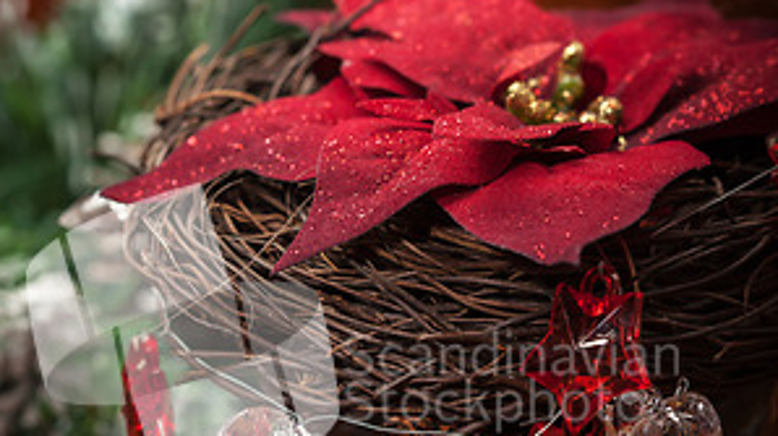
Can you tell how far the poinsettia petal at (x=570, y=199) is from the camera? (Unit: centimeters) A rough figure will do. 47
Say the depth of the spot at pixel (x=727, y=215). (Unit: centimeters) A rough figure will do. 49
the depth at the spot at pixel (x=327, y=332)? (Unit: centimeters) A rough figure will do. 49
